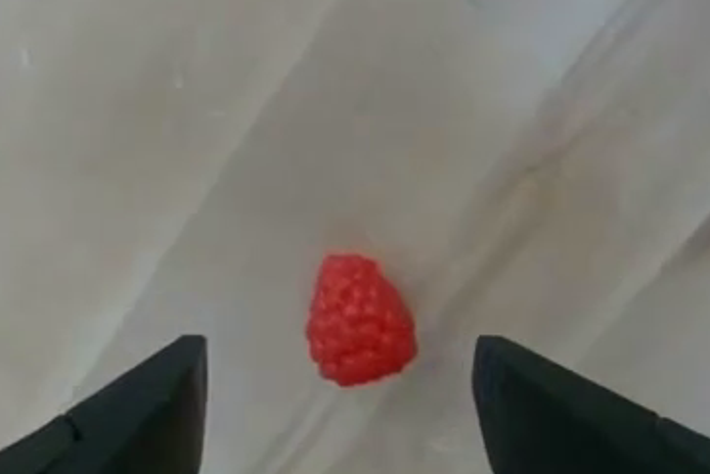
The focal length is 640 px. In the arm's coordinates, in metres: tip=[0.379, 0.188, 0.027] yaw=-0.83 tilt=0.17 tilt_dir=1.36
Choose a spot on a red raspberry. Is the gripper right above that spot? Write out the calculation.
Red raspberry: at (362, 343)
Where the gripper would land: (356, 323)
Gap right in the image: about 0.002 m
Gap up in the image: about -0.004 m
Image right, in the arm's axes = (cos(yaw), sin(yaw)) = (cos(-0.83), sin(-0.83)) = (0.675, -0.738)
Image up, in the arm's axes = (-sin(yaw), cos(yaw)) = (0.738, 0.675)
Move = gap right * image right + gap up * image up = 0.002 * (0.675, -0.738) + (-0.004) * (0.738, 0.675) = (-0.002, -0.004) m
New position = tip + move = (0.379, 0.188) + (-0.002, -0.004) = (0.377, 0.184) m
Distance to move = sqrt((-0.002)^2 + (-0.004)^2) = 0.004 m
Lined up (within 0.02 m)? 0.004 < 0.02, so yes
